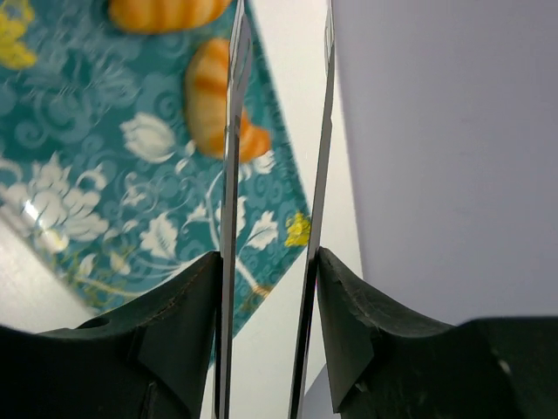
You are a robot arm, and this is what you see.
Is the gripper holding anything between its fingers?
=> No, nothing
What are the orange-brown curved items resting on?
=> A teal floral-patterned mat or tray
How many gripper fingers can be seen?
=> Two
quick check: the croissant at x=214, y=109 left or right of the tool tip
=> Left
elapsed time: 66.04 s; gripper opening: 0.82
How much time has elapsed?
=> The elapsed time is 66.04 s.
